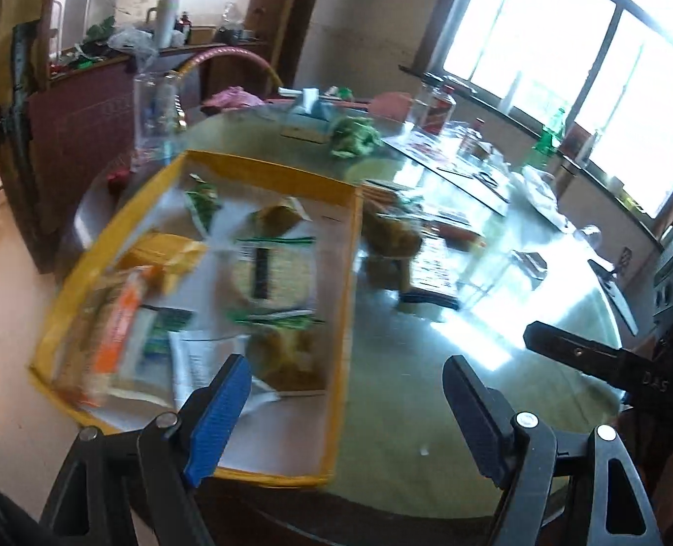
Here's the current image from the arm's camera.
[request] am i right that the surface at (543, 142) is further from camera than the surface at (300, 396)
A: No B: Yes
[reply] B: Yes
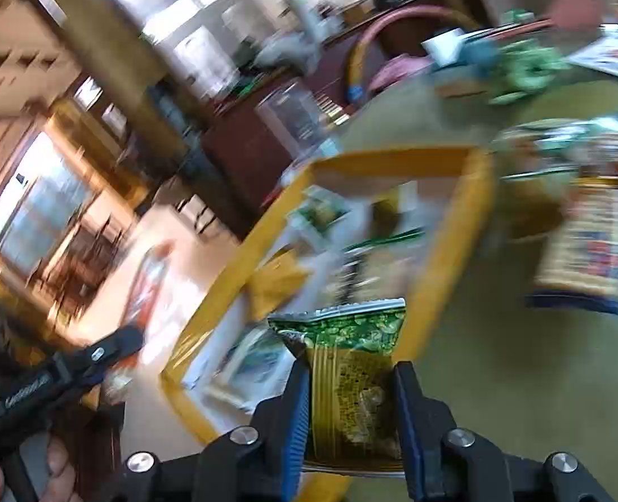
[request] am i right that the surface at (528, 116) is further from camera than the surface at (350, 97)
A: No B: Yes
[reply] A: No
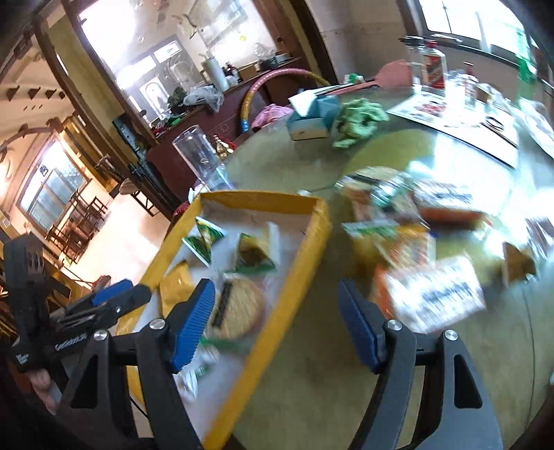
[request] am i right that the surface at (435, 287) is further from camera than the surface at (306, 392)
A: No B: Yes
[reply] A: No
